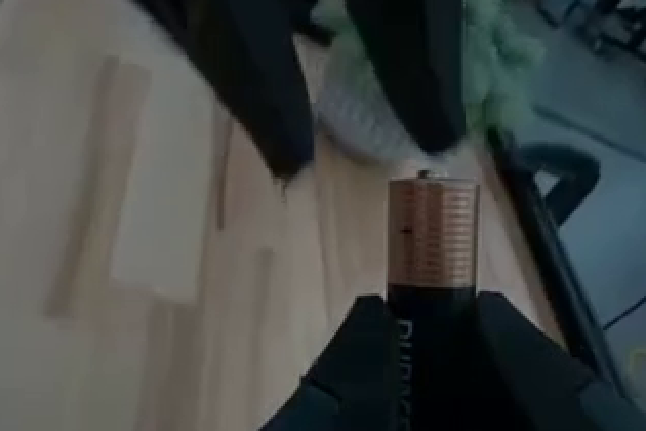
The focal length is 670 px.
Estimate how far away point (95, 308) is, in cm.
28.7
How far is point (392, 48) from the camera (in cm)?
14.2
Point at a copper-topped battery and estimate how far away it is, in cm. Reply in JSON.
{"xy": [429, 200], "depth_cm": 10.0}
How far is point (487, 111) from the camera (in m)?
0.415
